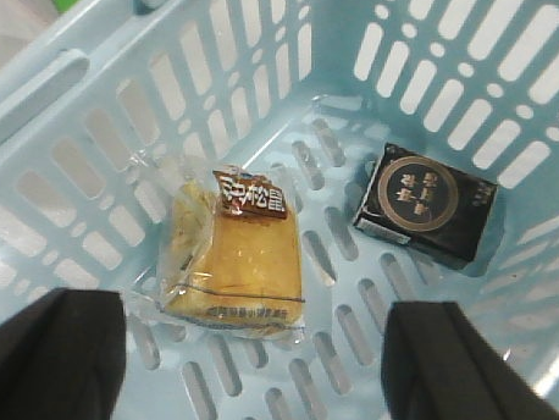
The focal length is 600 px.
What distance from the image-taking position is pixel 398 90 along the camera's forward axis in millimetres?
378

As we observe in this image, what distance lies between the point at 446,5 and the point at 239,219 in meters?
0.151

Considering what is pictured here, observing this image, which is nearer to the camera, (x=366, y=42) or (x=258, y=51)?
(x=258, y=51)

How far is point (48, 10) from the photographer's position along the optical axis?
0.404 metres

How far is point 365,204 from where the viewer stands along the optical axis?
0.364 metres

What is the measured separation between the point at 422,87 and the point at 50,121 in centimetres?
22.0

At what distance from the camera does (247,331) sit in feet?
1.137

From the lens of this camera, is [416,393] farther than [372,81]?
No

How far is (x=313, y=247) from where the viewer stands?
38.5 cm

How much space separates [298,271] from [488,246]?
4.95 inches

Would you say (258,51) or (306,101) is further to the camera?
(306,101)

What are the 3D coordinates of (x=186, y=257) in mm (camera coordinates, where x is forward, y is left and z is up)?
(305, 48, -24)

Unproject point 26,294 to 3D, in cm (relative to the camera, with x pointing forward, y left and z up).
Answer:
(30.0, 12.8, -4.3)

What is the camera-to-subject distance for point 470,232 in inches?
14.24

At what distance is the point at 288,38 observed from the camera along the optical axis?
0.345 m

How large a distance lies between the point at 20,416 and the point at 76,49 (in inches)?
7.03

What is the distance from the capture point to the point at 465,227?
362mm

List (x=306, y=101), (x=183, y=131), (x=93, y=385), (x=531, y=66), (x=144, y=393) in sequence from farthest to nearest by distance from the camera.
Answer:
(x=306, y=101)
(x=144, y=393)
(x=183, y=131)
(x=531, y=66)
(x=93, y=385)

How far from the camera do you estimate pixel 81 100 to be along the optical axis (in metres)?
0.238

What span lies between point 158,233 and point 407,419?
296 millimetres

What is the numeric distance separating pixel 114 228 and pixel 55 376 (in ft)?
0.824

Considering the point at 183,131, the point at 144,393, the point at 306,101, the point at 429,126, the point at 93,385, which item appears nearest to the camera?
the point at 93,385

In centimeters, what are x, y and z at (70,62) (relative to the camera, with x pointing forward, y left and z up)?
(22.4, 7.9, 5.6)
